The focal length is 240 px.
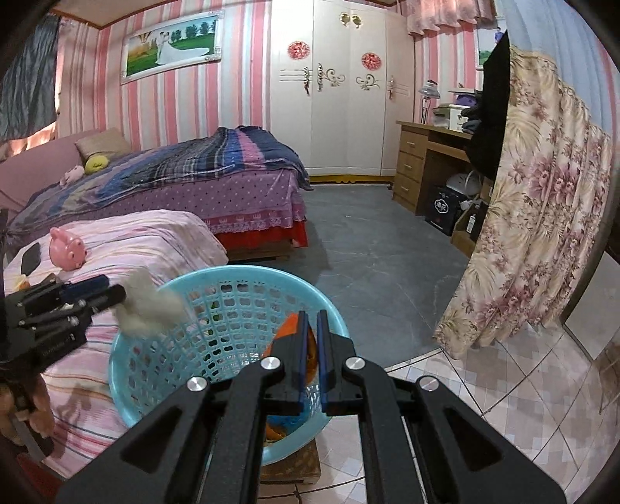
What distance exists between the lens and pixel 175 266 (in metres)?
0.39

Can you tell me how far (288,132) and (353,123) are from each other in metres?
0.67

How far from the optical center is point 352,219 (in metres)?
1.69

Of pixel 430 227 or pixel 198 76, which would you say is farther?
pixel 198 76

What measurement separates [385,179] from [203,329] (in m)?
2.64

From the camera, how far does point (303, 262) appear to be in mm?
1216

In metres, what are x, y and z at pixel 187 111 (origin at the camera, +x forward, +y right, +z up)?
(2.172, -1.457, 1.685)

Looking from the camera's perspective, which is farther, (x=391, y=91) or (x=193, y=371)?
(x=391, y=91)

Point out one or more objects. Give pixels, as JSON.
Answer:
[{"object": "orange wrapper", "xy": [289, 330]}, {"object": "light blue mesh basket", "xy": [233, 279]}, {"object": "floral curtain", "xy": [535, 217]}, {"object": "black phone", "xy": [31, 258]}]

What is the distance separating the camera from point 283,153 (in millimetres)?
1005

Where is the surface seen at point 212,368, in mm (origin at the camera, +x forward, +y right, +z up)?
(339, -163, -188)

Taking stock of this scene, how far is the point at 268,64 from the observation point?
6.919ft

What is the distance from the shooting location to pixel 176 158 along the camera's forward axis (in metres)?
1.02

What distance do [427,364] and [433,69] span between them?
8.808ft

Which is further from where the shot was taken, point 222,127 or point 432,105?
point 222,127

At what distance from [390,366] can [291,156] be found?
3.026 feet

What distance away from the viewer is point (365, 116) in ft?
7.00

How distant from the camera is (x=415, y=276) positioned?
113.4cm
